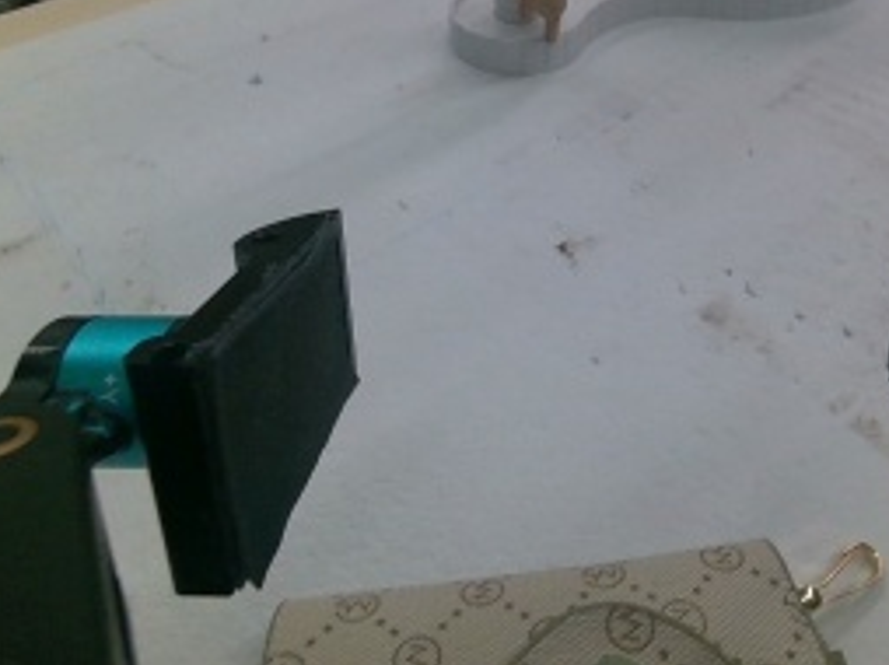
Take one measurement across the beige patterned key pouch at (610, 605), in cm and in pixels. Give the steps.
True size ≈ 10.2 cm
Edge pixels: (281, 605), (813, 605)
Size in the image = 813 − 281 = 532 px
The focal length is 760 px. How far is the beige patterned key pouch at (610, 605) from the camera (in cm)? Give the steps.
Depth = focal length × true size / size in the image = 760 × 10.2 / 532 = 14.6 cm
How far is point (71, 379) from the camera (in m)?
0.08
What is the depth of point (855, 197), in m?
0.26
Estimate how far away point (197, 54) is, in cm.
31.9
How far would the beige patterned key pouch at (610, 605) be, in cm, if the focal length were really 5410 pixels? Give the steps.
Depth = focal length × true size / size in the image = 5410 × 10.2 / 532 = 103.7 cm
